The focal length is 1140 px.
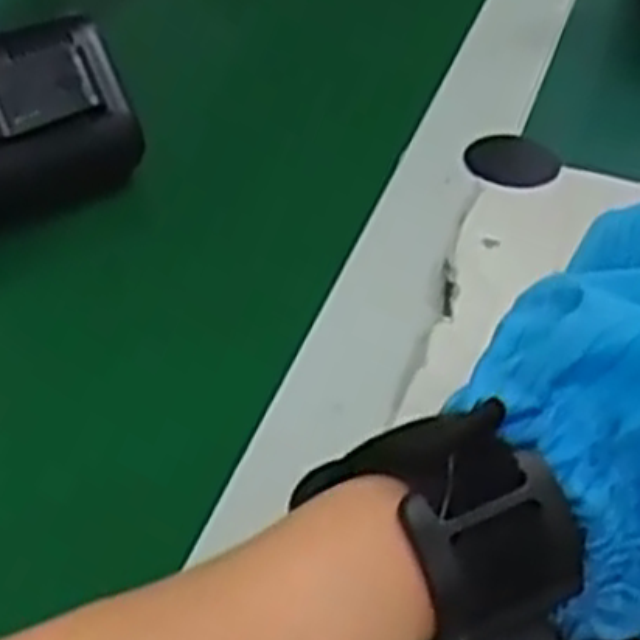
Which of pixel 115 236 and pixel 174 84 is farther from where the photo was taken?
pixel 174 84

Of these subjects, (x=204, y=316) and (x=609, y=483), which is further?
(x=204, y=316)

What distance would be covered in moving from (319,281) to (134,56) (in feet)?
1.341

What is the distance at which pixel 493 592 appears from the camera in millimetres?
228

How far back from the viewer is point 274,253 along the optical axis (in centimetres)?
146.7

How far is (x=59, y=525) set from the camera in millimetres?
500

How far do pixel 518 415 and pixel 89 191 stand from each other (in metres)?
0.247

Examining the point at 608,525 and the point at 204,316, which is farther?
the point at 204,316

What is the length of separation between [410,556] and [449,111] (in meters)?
0.442

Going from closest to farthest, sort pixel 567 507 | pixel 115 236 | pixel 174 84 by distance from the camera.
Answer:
pixel 567 507
pixel 115 236
pixel 174 84

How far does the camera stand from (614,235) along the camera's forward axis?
335 millimetres

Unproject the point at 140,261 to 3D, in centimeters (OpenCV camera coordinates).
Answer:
(-7.2, -2.3, 45.8)

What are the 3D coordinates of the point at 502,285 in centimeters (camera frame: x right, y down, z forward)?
(6.2, -1.2, 39.4)

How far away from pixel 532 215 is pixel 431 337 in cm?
9.9

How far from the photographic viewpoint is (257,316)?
47.1 cm

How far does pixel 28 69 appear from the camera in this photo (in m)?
0.419

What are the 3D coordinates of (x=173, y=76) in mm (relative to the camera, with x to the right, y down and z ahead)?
(-163, -270, 1250)

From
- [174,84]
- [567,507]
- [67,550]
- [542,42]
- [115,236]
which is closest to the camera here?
[567,507]

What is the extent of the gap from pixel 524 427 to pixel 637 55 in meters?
0.383

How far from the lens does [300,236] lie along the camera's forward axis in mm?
1433

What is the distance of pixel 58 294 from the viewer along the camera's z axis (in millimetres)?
457

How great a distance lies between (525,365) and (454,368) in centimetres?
10.6

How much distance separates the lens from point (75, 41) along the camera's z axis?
432mm
